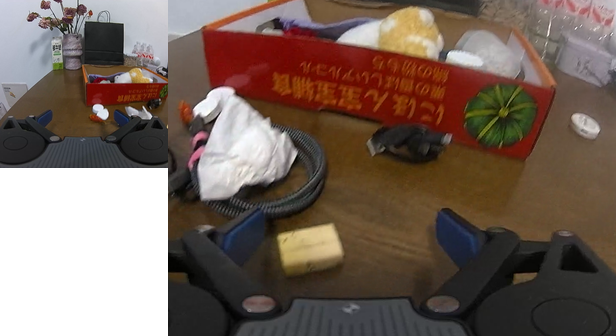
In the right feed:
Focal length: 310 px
Guess the length of the black clip at (409,142). Answer in centimetres. 5.7 cm.
The yellow block at (311,248) and the red box at (378,91): which of them is farther from the lens? The red box.
Depth of the black clip at (409,142) from the viewer? Answer in centimetres. 24.2 cm.
